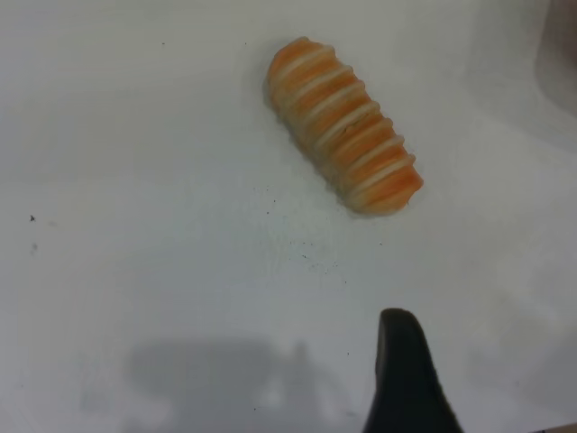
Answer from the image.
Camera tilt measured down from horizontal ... 75 degrees
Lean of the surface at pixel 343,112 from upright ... 79 degrees
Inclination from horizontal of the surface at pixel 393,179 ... 17 degrees
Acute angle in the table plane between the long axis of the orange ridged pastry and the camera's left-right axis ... 55 degrees
